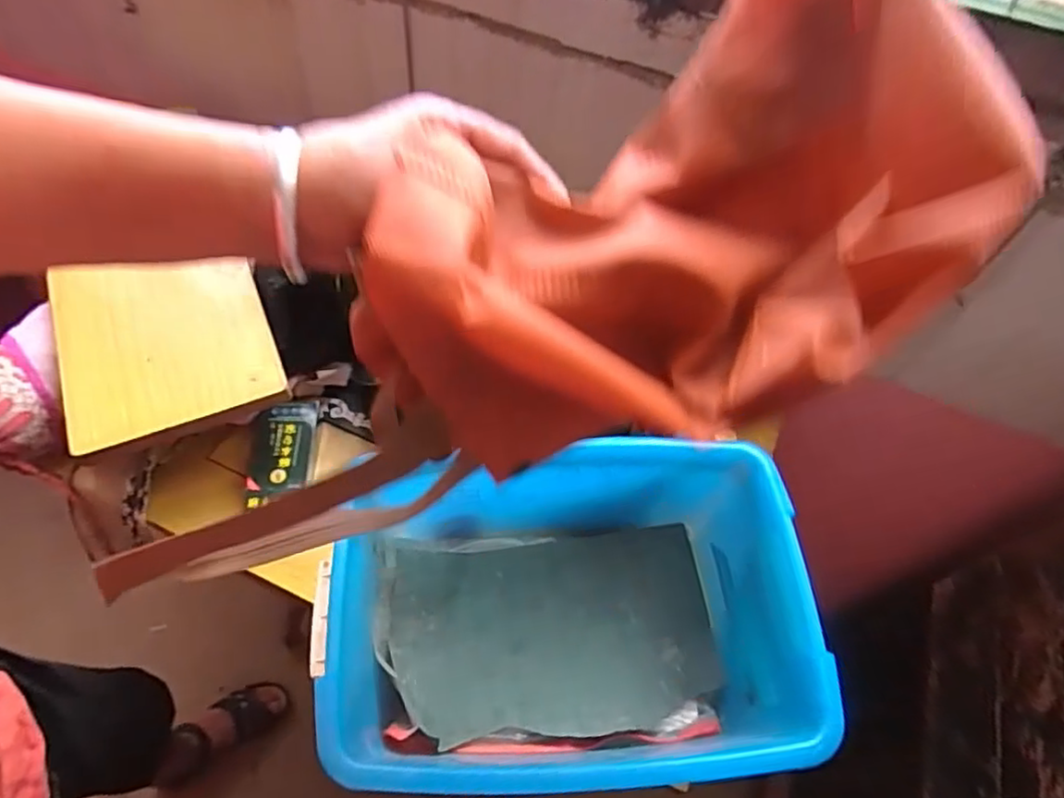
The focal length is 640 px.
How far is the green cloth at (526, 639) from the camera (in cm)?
53.2
